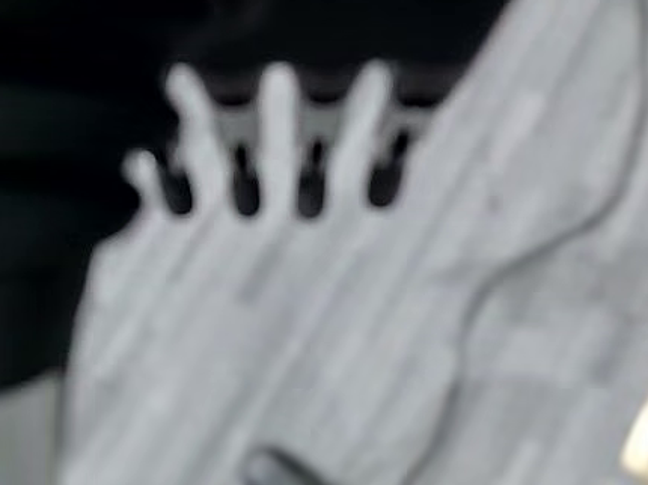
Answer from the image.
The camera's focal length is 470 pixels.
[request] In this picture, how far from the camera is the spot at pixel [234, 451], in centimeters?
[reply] 57.6 cm.
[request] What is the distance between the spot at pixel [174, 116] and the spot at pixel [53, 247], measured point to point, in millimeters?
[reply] 44 mm.
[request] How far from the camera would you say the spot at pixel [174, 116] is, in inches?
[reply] 3.3 in.
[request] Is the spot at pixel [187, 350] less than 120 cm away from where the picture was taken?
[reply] Yes.
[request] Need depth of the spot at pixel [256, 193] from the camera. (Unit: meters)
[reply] 0.163 m.
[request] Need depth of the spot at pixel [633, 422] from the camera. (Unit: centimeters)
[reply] 58.3 cm.
